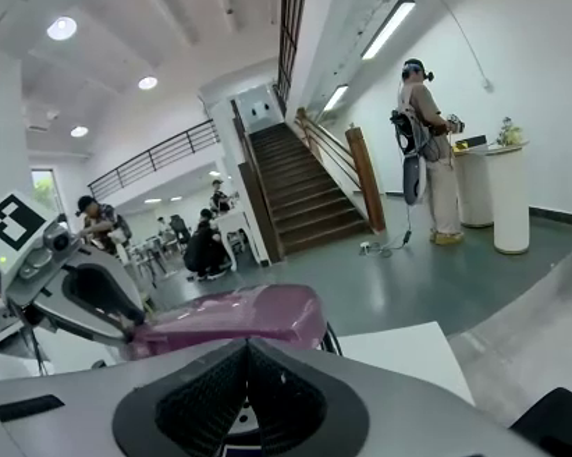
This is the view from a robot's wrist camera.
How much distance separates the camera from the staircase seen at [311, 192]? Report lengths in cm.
The staircase seen at [311, 192] sits about 341.7cm away.
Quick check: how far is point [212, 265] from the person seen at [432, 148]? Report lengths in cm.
Somewhere around 284.4cm.
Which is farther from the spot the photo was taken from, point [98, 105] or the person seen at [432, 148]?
Point [98, 105] lies farther out.
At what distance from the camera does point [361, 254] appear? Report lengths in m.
The depth is 2.135m.
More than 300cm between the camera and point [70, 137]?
Yes.
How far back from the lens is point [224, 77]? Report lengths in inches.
Depth: 220.7in.
